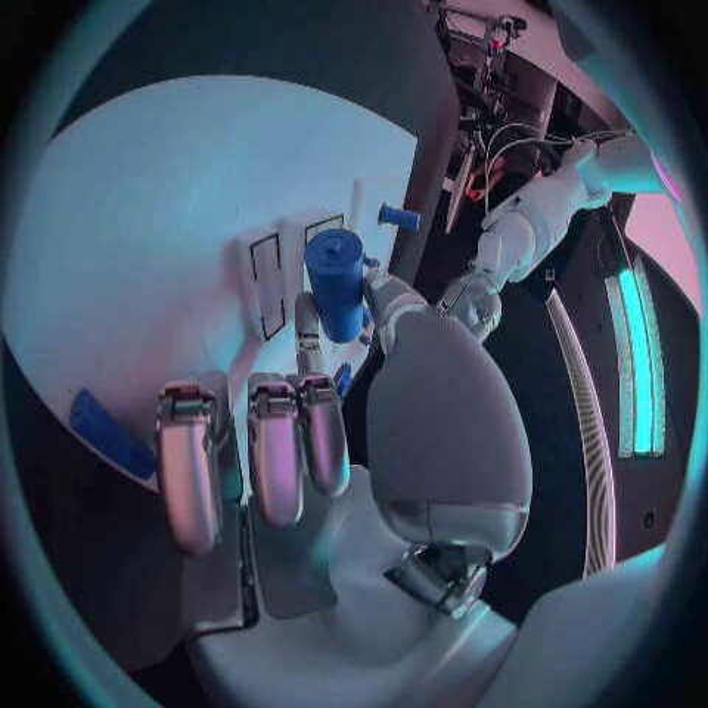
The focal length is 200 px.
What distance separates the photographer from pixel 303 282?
0.429 ft

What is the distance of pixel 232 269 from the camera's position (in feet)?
0.30

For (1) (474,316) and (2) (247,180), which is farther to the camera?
(1) (474,316)

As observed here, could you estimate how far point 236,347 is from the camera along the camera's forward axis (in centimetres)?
11.7

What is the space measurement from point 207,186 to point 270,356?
0.363 ft

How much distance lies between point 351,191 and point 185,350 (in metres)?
0.16

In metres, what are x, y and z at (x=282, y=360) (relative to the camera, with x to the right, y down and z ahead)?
(-0.060, 0.006, 0.171)

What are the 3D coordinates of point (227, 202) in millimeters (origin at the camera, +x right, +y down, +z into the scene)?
(-58, -56, 74)

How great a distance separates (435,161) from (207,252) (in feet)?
1.56

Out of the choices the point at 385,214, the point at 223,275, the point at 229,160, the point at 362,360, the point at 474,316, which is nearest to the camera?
the point at 229,160

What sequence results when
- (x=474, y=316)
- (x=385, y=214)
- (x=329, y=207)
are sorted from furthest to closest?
(x=474, y=316) > (x=385, y=214) > (x=329, y=207)

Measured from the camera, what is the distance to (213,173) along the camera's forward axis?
0.06 m

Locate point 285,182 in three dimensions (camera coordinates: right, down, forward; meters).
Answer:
(-0.037, -0.078, 0.096)

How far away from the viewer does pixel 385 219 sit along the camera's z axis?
0.669 feet

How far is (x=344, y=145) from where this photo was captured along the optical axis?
4.62 inches

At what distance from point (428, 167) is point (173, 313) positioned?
1.444ft

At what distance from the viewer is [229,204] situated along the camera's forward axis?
0.07m

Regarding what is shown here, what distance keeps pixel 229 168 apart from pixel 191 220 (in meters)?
0.03

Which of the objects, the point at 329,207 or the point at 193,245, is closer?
the point at 193,245

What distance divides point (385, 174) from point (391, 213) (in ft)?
0.12

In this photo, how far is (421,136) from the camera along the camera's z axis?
22.1cm

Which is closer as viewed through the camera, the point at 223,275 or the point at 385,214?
the point at 223,275

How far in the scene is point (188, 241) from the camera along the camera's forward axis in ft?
0.21
